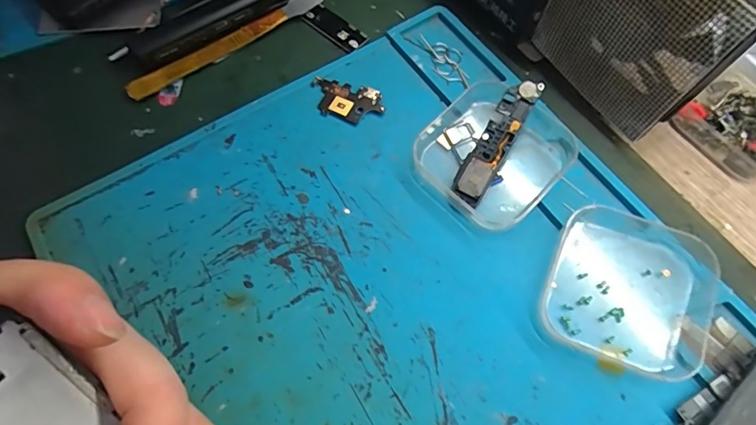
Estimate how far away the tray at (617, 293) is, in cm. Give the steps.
Opposite edges: (550, 266), (712, 318)
True size ≈ 7.3 cm
Size in pixels = √((712 − 550)² + (318 − 266)²) = 170 px
Focal length ≈ 450 px
Distance from the camera = focal length × true size / size in pixels = 450 × 7.3 / 170 = 19.3 cm
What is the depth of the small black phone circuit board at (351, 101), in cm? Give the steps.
Opposite edges: (311, 83), (382, 98)
True size ≈ 3.8 cm
Size in pixels = √((382 − 311)² + (98 − 83)²) = 73 px
Distance from the camera = focal length × true size / size in pixels = 450 × 3.8 / 73 = 23.4 cm
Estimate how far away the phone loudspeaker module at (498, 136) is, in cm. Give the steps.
Opposite edges: (528, 80), (467, 204)
True size ≈ 6.6 cm
Size in pixels = √((528 − 467)² + (204 − 80)²) = 138 px
Distance from the camera = focal length × true size / size in pixels = 450 × 6.6 / 138 = 21.5 cm
